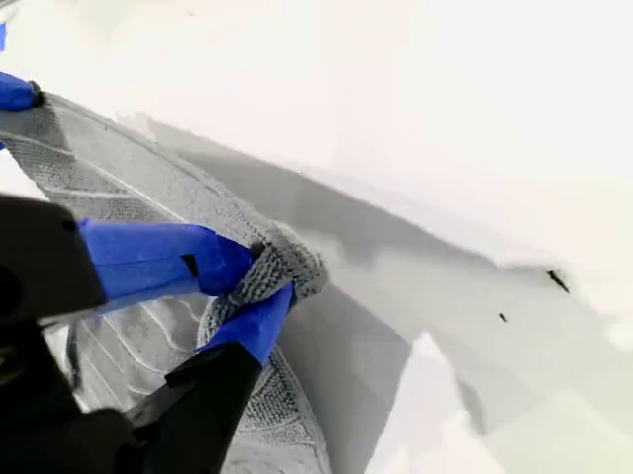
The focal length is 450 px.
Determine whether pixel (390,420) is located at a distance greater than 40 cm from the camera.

no

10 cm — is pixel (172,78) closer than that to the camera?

no

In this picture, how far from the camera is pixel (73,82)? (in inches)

10.1 in

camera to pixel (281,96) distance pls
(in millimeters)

180 mm

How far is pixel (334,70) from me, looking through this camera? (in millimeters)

166 mm

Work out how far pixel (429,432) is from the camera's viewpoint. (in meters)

0.166 m

